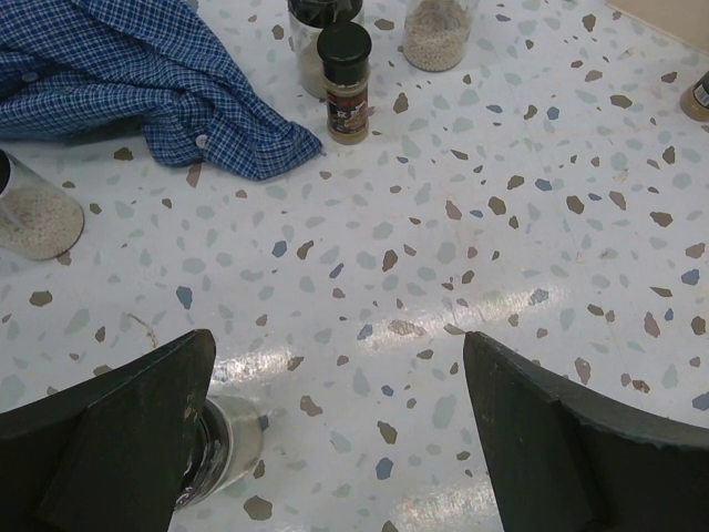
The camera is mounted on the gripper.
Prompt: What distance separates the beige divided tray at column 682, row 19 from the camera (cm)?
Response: Roughly 43.1 centimeters

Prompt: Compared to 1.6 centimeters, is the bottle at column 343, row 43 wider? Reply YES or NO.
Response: YES

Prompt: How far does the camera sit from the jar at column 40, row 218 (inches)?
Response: Roughly 13.4 inches

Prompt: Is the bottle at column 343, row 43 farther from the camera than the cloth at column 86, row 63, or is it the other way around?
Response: The cloth

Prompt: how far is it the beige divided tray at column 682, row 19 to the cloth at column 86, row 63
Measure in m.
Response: Roughly 0.571 meters

